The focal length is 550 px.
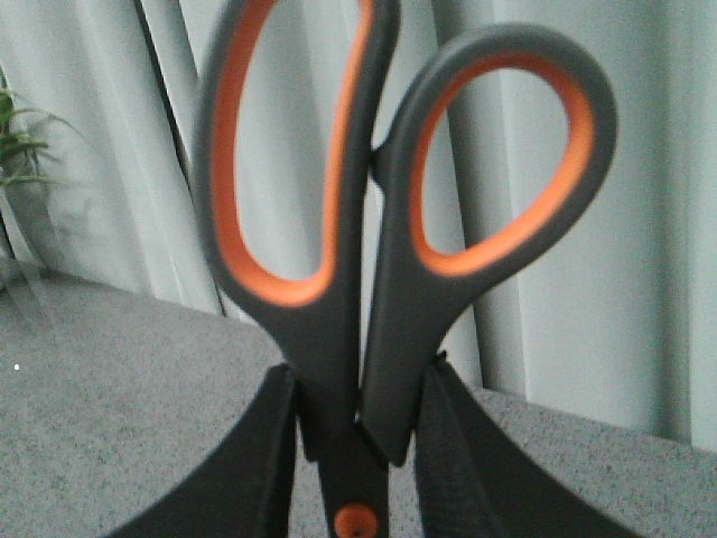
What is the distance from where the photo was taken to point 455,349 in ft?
1.581

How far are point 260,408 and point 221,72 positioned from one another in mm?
56

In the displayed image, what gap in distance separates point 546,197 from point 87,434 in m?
0.498

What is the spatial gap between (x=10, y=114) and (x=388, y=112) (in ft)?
1.961

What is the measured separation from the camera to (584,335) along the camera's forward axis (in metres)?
0.397

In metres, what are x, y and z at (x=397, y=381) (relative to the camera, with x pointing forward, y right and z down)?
(0.107, 0.007, 0.024)

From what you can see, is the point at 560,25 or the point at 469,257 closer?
the point at 469,257

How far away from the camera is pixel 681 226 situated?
364mm

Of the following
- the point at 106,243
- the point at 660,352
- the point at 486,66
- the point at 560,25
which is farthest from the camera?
the point at 106,243

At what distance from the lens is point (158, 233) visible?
70.0 cm

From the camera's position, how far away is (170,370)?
1.861 feet

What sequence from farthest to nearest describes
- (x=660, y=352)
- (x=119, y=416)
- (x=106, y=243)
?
1. (x=106, y=243)
2. (x=119, y=416)
3. (x=660, y=352)

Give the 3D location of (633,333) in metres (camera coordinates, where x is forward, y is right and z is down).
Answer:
(0.386, 0.189, 0.053)

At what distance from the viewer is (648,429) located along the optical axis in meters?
0.404

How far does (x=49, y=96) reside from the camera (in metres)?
0.702

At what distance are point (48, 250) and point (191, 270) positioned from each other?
384 mm

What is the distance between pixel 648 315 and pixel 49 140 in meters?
0.740

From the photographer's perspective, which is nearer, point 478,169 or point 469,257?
point 469,257

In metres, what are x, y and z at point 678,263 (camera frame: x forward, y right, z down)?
(0.371, 0.212, 0.004)

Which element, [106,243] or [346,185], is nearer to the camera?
[346,185]

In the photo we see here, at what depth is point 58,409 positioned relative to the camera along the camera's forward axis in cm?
52.7

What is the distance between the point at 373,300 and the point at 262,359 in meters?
0.478

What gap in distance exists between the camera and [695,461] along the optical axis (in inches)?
14.26
